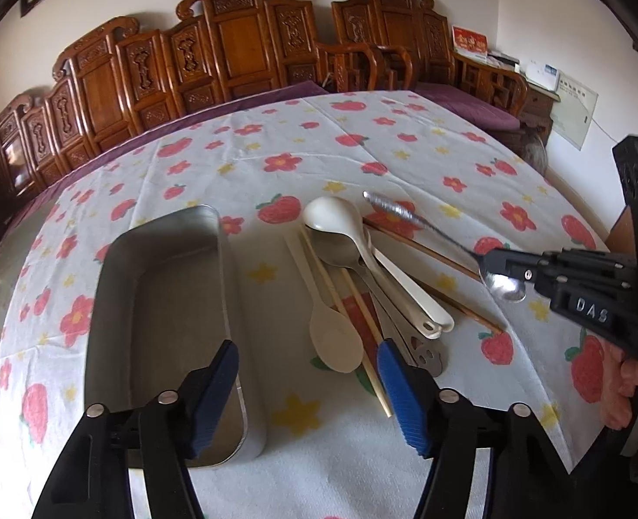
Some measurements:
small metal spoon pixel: (505, 285)
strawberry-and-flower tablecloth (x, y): (440, 163)
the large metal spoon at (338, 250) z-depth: 23 centimeters
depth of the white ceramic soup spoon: 23 centimeters
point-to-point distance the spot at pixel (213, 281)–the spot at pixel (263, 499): 19 centimeters
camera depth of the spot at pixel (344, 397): 17 centimeters
